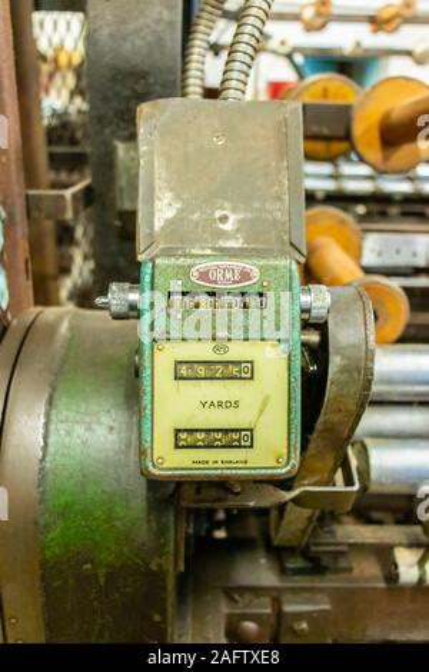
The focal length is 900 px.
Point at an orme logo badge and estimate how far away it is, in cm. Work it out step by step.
Position in the image: (225, 275)
Opposite edges: (190, 273), (259, 275)
Size in pixels = √((259 - 190)² + (275 - 273)²) = 69 px
Real size ≈ 4.6 cm
Depth = focal length · real size / size in pixels = 900 · 4.6 / 69 = 60.0 cm
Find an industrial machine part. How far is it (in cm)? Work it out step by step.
Position in the image: (220, 286)
Opposite edges: (220, 103), (220, 478)
Size in pixels = 478 - 103 = 375 px
Real size ≈ 25.2 cm
Depth = focal length · real size / size in pixels = 900 · 25.2 / 375 = 60.5 cm
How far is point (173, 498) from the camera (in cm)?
65.9
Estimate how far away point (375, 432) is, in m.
0.795
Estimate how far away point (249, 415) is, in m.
0.603
